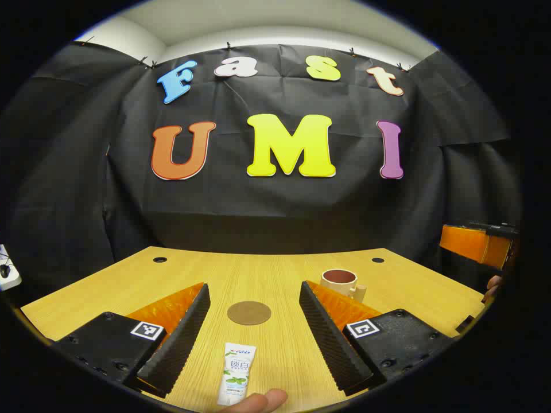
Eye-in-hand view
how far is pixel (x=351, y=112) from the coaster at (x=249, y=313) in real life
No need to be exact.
about 0.93 m
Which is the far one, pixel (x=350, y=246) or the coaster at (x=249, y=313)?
pixel (x=350, y=246)
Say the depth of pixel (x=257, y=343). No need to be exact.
about 0.23 m
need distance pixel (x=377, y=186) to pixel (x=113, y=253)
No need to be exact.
about 1.22 m
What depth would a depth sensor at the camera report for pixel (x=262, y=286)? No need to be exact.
about 0.44 m
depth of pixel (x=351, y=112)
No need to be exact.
about 0.70 m
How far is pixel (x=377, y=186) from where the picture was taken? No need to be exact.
about 0.70 m
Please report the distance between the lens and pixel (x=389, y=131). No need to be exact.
about 0.68 m
